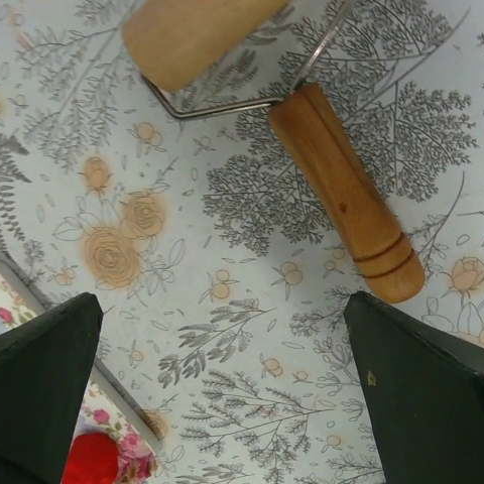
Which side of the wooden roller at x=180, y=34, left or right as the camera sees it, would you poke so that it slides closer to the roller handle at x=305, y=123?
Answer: left
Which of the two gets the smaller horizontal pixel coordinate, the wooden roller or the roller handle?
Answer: the wooden roller
